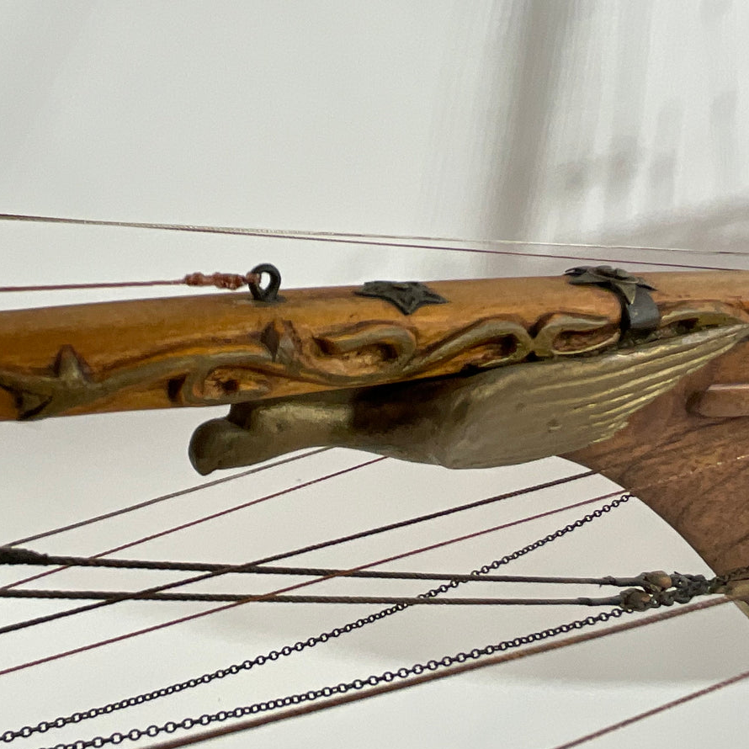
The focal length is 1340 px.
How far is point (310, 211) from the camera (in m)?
0.285
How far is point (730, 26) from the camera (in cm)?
29.2
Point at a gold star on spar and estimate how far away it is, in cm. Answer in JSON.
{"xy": [47, 385], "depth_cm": 17.1}
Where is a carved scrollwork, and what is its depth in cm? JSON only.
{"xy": [300, 363], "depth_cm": 18.3}
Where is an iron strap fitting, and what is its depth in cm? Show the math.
Position in the image: (627, 294)
Opposite edges: (575, 267), (659, 324)
Size in pixels = sqrt((659 - 575)^2 + (324 - 267)^2) = 102 px
Physical size: about 1.6 cm
Depth = focal length * physical size / size in pixels = 1340 * 1.6 / 102 = 21.0 cm
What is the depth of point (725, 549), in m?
0.255
